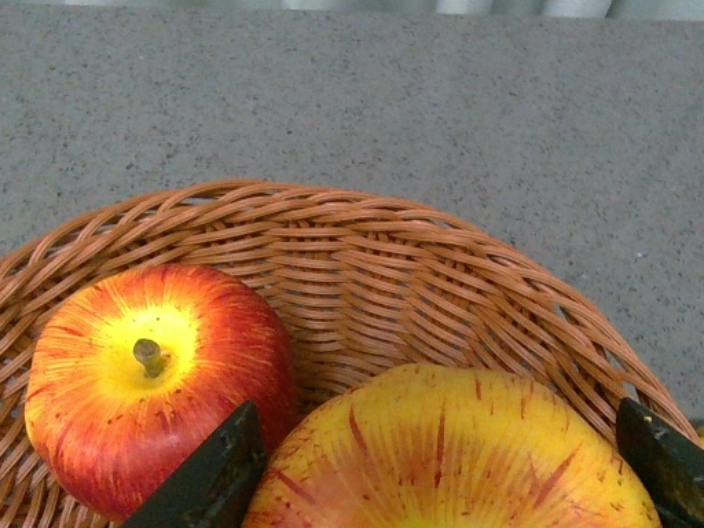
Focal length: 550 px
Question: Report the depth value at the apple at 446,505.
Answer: ~0.071 meters

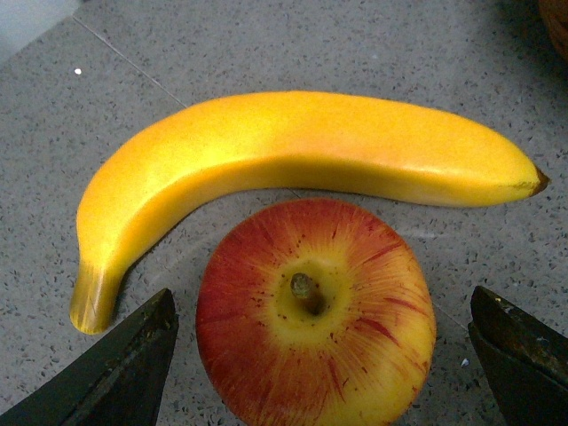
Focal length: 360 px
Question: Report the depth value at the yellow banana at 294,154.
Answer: ~0.136 meters

